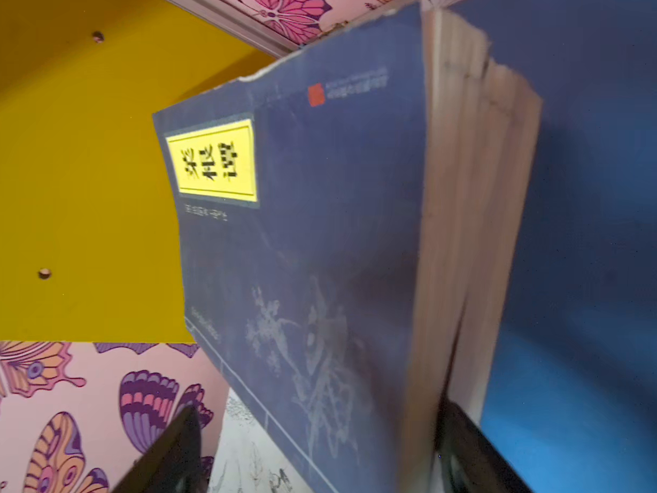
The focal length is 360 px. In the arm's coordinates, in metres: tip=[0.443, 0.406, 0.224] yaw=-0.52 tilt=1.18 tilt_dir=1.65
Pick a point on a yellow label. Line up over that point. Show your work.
Yellow label: pixel (214, 153)
Where the gripper would land: (340, 423)
Error right in the picture ~ -0.045 m
Error up in the picture ~ 0.094 m
Picture right, in the arm's axes = (cos(yaw), sin(yaw)) = (cos(-0.52), sin(-0.52)) = (0.868, -0.497)
Picture up, in the arm's axes = (-sin(yaw), cos(yaw)) = (0.497, 0.868)
Move = error right * picture right + error up * picture up = -0.045 * (0.868, -0.497) + 0.094 * (0.497, 0.868) = (0.008, 0.104) m
Target = tip + move = (0.443, 0.406) + (0.008, 0.104) = (0.451, 0.510) m
Length of the move = sqrt(0.008**2 + 0.104**2) = 0.104 m
Already lined up (within 0.02 m)? 0.104 >= 0.02, so no
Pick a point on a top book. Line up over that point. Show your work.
Top book: pixel (349, 164)
Where the gripper would land: (340, 423)
Error right in the picture ~ 0.030 m
Error up in the picture ~ 0.055 m
Picture right, in the arm's axes = (cos(yaw), sin(yaw)) = (cos(-0.52), sin(-0.52)) = (0.868, -0.497)
Picture up, in the arm's axes = (-sin(yaw), cos(yaw)) = (0.497, 0.868)
Move = error right * picture right + error up * picture up = 0.030 * (0.868, -0.497) + 0.055 * (0.497, 0.868) = (0.053, 0.033) m
Target = tip + move = (0.443, 0.406) + (0.053, 0.033) = (0.496, 0.439) m
Length of the move = sqrt(0.053**2 + 0.033**2) = 0.062 m
Already lined up (within 0.02 m)? 0.062 >= 0.02, so no
